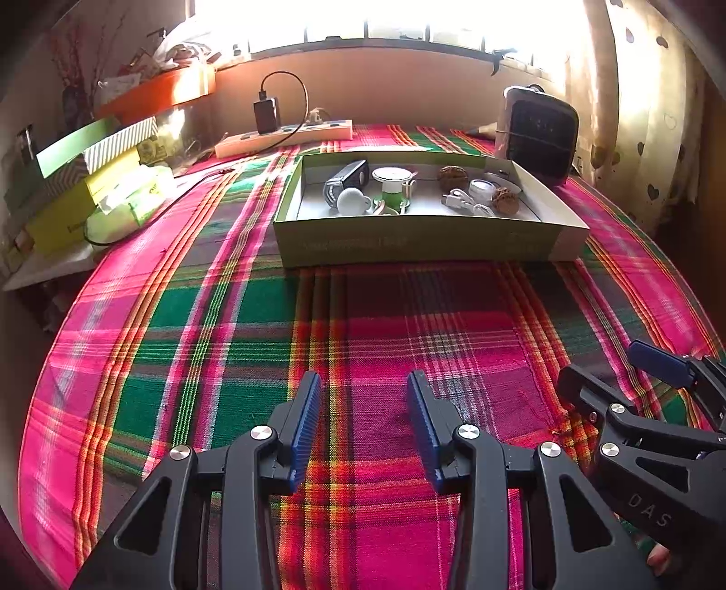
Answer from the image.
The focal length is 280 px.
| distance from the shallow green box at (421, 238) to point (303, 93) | 58.2 centimeters. |
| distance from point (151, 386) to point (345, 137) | 45.3 centimeters. |
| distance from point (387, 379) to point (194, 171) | 46.7 centimeters. |
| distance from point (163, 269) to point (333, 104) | 55.3 centimeters. |
